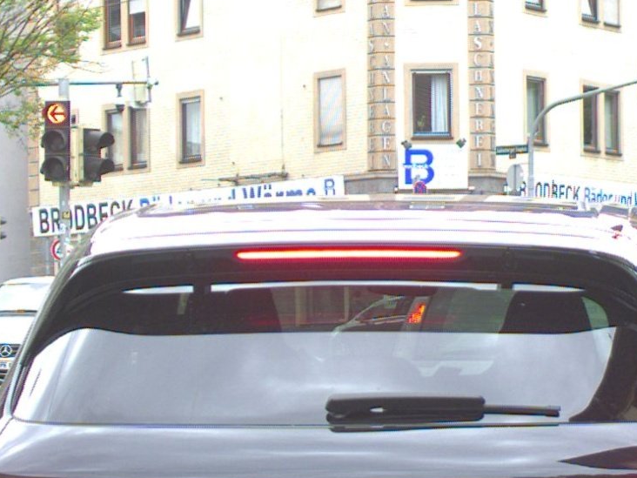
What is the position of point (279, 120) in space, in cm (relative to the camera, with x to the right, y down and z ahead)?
(-95, -287, 7306)

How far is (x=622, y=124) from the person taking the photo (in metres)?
73.6

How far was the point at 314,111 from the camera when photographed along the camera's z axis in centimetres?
7183

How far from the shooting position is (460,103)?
69.4 meters

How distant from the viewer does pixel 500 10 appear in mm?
69117

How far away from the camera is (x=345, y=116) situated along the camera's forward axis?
70944mm

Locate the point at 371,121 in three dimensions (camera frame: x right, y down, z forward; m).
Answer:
(1.24, -2.74, 69.98)

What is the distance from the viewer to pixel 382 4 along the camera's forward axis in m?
69.8

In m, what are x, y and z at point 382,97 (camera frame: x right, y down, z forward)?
(1.49, -3.30, 69.79)

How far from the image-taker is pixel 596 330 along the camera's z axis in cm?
553

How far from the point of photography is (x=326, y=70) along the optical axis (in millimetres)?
71551

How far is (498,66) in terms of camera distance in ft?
227
